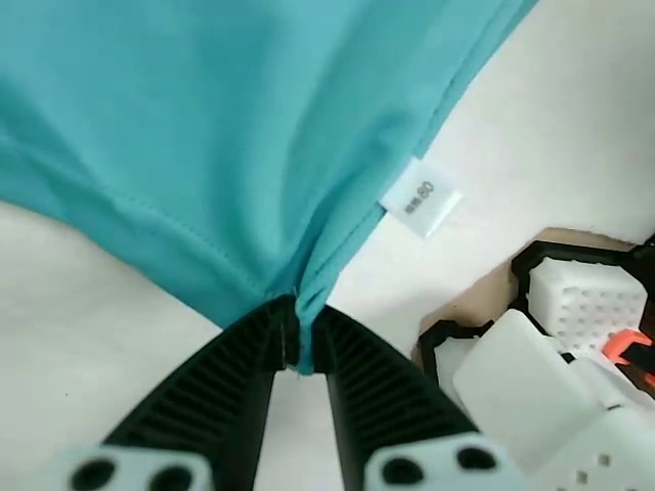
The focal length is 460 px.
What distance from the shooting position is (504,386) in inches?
6.83

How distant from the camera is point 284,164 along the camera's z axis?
0.136 metres

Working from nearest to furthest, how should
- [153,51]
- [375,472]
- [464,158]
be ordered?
[375,472] → [153,51] → [464,158]

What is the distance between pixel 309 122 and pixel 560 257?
0.434 ft

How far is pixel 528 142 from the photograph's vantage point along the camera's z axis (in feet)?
0.553

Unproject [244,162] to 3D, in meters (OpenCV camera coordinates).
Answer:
(-0.021, -0.022, 0.133)

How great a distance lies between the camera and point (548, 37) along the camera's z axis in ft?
0.483

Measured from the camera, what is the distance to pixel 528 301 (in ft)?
0.687

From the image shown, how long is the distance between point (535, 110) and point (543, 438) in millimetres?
110

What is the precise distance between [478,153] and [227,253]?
0.309 ft

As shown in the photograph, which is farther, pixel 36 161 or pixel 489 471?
pixel 36 161

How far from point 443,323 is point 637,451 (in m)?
0.092

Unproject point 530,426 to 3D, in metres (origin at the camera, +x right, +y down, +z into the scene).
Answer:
(0.073, 0.063, 0.159)

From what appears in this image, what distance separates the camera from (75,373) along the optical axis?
17.0 cm

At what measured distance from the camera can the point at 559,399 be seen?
159 millimetres

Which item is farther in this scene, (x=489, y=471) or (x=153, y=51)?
(x=153, y=51)

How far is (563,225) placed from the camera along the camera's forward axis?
0.198m

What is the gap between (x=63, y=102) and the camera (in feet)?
0.379

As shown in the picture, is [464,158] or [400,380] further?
[464,158]

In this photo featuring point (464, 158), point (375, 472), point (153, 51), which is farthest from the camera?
point (464, 158)

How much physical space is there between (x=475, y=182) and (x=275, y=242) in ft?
0.267

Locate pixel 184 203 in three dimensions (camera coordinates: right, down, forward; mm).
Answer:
(-38, -11, 136)

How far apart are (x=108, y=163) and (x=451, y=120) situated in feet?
0.348
